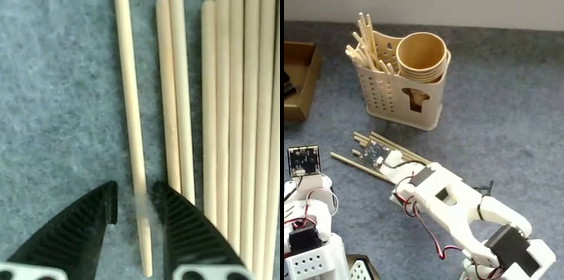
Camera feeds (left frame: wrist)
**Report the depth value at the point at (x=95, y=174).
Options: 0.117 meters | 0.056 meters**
0.117 meters

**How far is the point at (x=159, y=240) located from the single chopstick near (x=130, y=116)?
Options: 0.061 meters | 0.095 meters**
0.061 meters

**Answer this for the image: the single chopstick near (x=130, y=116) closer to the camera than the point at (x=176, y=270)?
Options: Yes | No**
No

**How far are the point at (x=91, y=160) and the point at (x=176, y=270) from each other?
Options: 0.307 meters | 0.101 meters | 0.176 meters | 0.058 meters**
0.058 meters

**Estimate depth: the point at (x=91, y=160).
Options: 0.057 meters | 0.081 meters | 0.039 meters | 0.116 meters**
0.116 meters

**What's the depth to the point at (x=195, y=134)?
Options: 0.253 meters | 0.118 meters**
0.118 meters

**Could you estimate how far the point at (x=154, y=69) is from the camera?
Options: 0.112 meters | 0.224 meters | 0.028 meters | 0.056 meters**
0.112 meters

